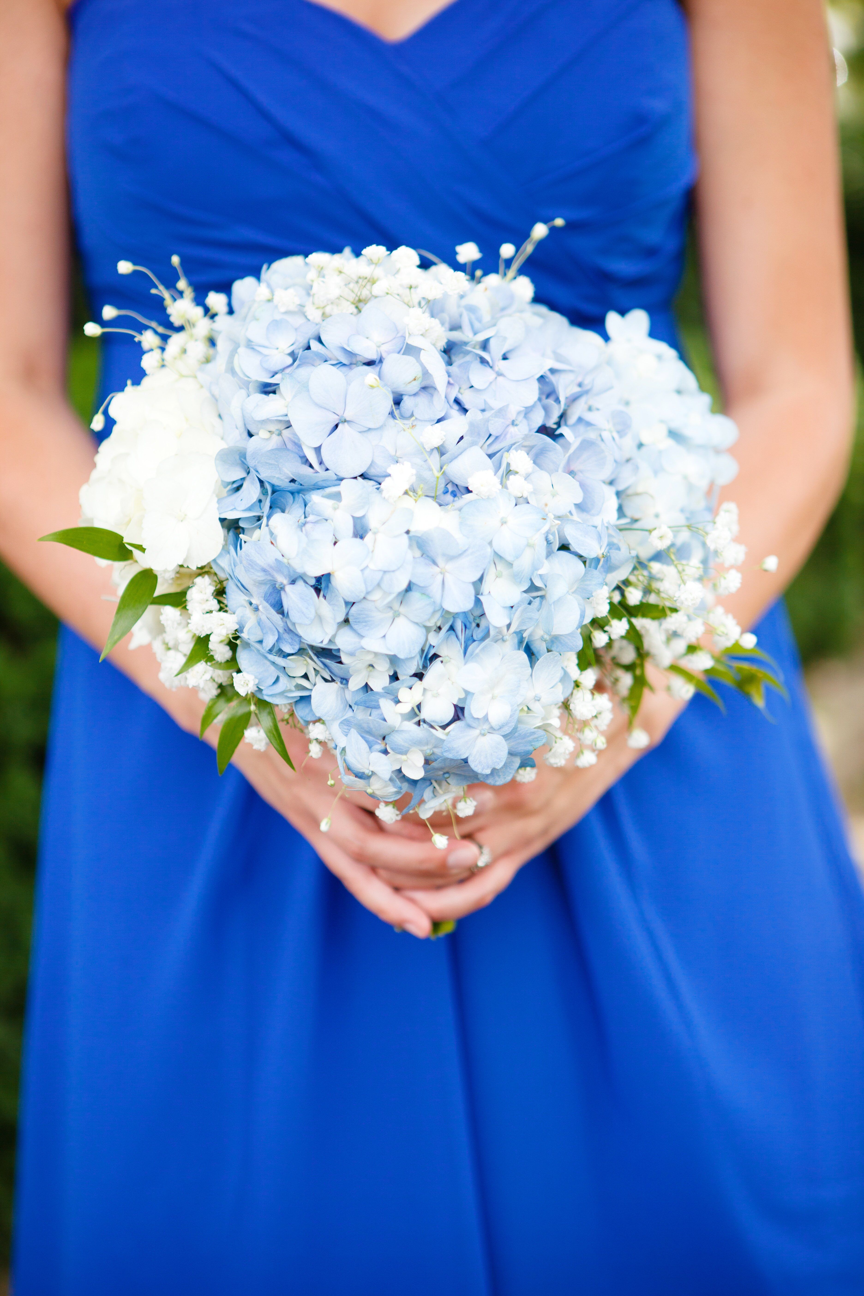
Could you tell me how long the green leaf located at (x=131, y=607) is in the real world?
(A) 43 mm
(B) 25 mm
A
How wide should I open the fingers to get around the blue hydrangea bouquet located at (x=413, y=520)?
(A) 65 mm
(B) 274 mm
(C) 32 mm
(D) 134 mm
B
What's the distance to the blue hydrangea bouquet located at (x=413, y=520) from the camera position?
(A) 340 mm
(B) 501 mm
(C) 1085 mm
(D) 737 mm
B
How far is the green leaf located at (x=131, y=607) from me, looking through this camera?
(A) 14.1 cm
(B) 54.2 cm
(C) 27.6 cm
B
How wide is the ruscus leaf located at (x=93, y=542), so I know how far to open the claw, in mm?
13 mm
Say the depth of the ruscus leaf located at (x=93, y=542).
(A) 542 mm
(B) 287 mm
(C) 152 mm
A
